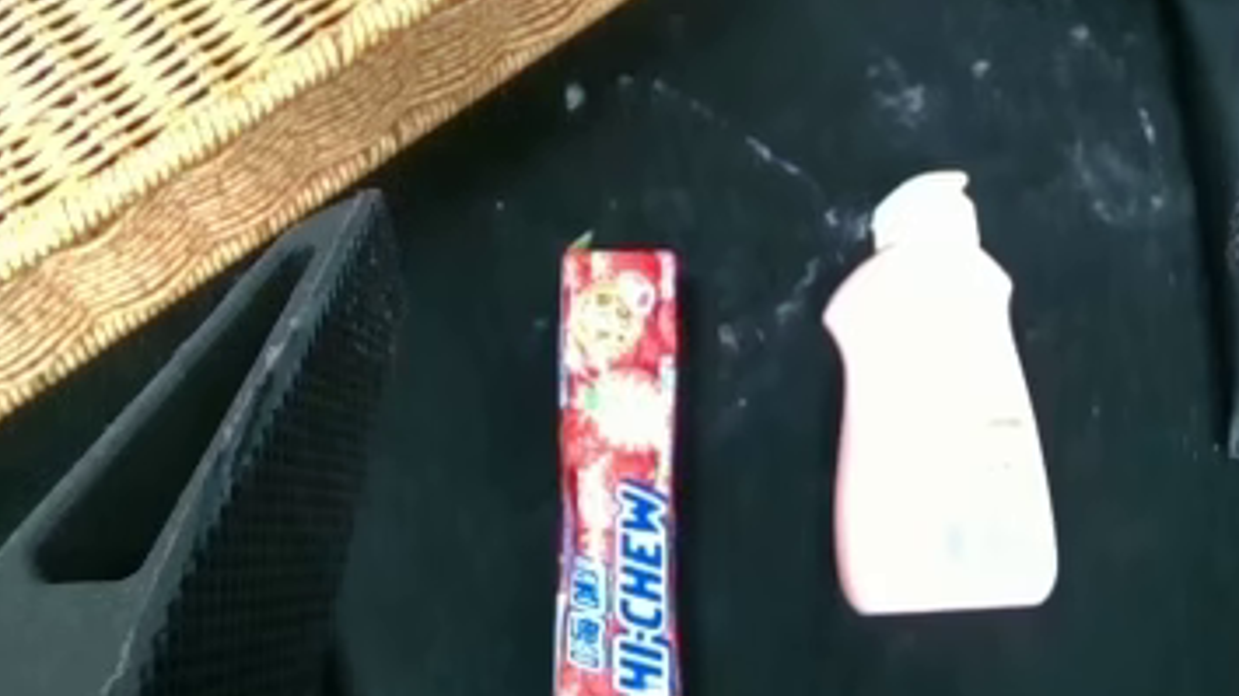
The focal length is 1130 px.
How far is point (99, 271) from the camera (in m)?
0.254
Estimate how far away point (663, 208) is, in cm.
32.2
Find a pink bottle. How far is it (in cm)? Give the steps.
Position in the image: (946, 414)
Opposite edges: (926, 173), (949, 609)
Span in the image = sqrt((949 - 926)**2 + (609 - 173)**2) = 437 px
True span ~ 11.5 cm
Distance from the camera = focal length * true span / span in the image = 1130 * 11.5 / 437 = 29.7 cm
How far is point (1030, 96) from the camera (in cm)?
35.0
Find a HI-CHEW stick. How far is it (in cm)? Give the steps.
Position in the image: (617, 515)
Opposite edges: (561, 517), (673, 517)
Span in the image = 673 - 561 = 112 px
True span ~ 2.7 cm
Distance from the camera = focal length * true span / span in the image = 1130 * 2.7 / 112 = 27.2 cm
